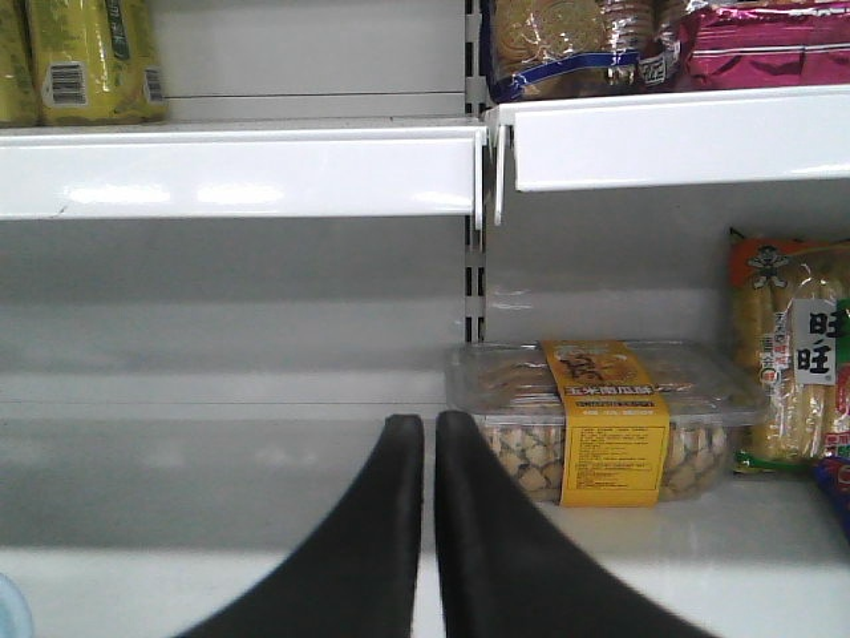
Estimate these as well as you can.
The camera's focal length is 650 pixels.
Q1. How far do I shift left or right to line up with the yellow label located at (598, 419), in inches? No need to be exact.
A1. right 5 inches

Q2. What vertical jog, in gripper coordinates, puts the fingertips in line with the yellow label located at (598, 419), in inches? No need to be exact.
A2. down 7 inches

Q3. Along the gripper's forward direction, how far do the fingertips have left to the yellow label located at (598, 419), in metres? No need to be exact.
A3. about 0.30 metres

